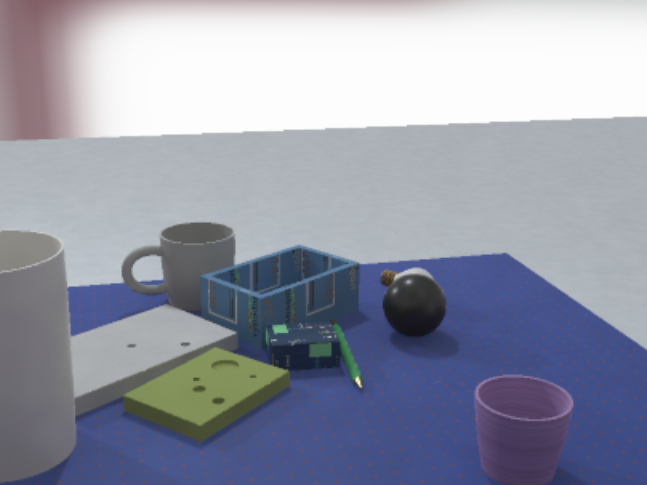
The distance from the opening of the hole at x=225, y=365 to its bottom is 0.3 cm.
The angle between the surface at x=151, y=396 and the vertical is 89°.
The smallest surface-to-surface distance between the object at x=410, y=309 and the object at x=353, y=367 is 4.1 cm.
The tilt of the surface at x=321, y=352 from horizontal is 90°.
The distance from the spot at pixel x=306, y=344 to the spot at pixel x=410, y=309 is 10.2 cm.
